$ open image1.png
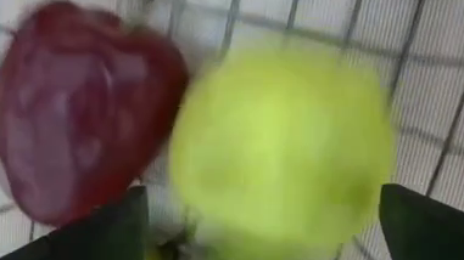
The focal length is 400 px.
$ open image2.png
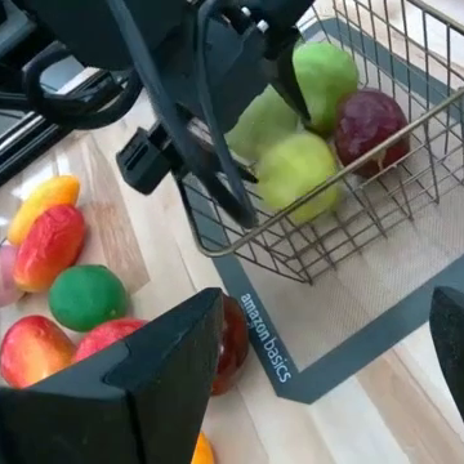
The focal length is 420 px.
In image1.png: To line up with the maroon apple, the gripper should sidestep left.
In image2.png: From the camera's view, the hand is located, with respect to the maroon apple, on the left.
